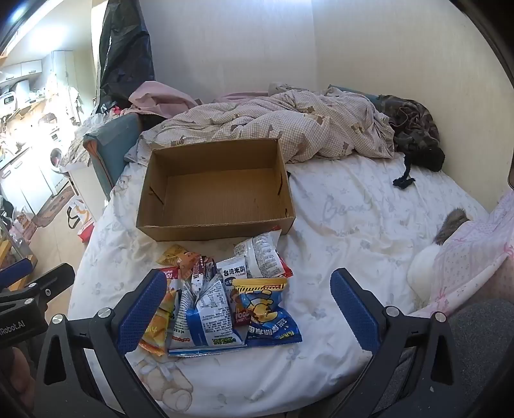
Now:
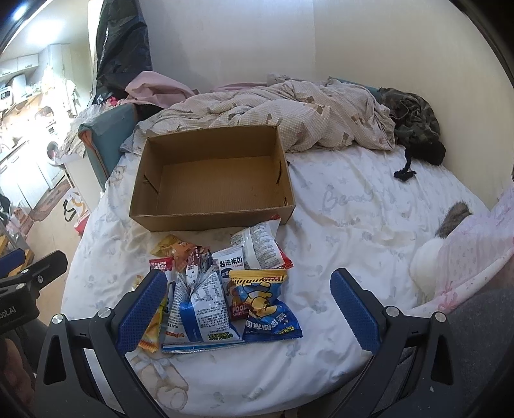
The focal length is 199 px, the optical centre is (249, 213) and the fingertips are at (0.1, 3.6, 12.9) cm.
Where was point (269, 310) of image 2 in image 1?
[270, 316]
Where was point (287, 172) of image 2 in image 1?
[287, 184]
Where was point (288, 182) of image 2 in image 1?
[289, 194]
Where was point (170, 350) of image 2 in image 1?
[176, 354]
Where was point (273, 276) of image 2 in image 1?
[274, 284]
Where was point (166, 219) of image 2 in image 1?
[172, 230]
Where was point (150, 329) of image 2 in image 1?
[157, 333]
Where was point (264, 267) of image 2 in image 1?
[266, 275]
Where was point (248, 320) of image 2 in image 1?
[251, 326]
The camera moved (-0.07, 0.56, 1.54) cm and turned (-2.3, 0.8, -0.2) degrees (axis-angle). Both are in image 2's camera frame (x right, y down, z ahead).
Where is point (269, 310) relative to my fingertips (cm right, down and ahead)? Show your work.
Match in image 1: (270, 316)
Lens distortion: too large to triangulate
Estimated depth ≈ 21.4 cm
Right of the camera ≈ 2.5 cm
Down from the camera ≈ 11.4 cm
From the fingertips = (right, down, depth) − fingertips = (2.5, 11.4, 21.4) − (0.1, 3.6, 12.9) = (2.4, 7.8, 8.5) cm
Is that point where the fingertips would close? no
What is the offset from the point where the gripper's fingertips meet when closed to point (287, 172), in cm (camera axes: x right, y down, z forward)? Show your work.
Match in image 1: (287, 184)
Lens distortion: small
Without the rotation = (287, 184) rotated by (2.3, -0.8, 0.2) degrees = (284, 176)
Shift in y = 176 − 172 = 4 px, too small to triangulate
Estimated depth ≈ 32.8 cm
Right of the camera ≈ 6.5 cm
Down from the camera ≈ -7.1 cm
From the fingertips = (right, down, depth) − fingertips = (6.5, -7.1, 32.8) − (0.1, 3.6, 12.9) = (6.4, -10.7, 19.9) cm
Is that point where the fingertips would close? no
